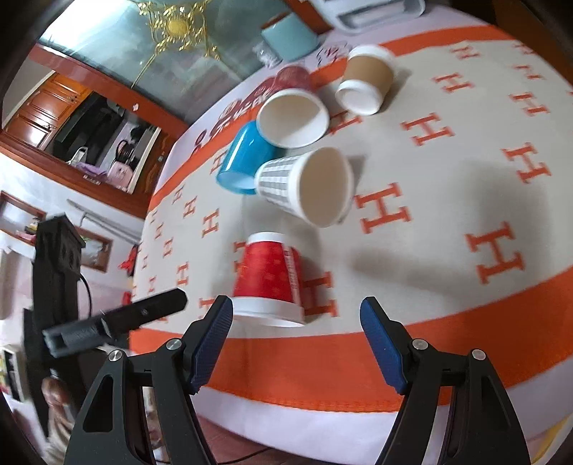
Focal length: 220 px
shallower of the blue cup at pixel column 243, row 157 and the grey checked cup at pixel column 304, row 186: The grey checked cup.
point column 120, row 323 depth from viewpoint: 0.110 meters.
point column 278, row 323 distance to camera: 0.217 meters.
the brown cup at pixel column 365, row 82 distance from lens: 0.197 meters.
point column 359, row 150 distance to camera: 0.237 meters.
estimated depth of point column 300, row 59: 0.426 meters.
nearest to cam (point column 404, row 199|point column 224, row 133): Point column 404, row 199.
